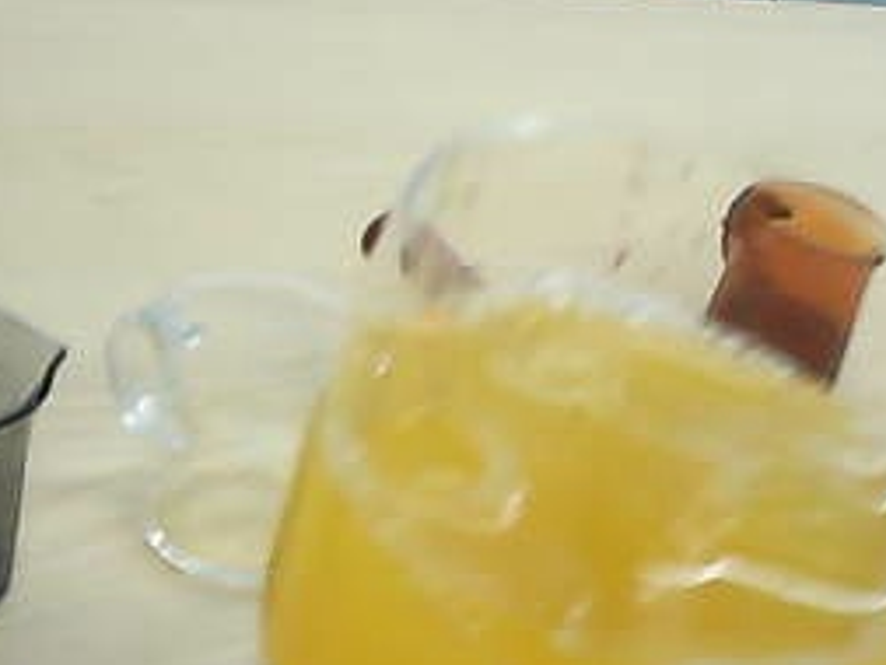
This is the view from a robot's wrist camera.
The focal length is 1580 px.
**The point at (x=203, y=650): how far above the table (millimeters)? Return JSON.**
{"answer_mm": 0}

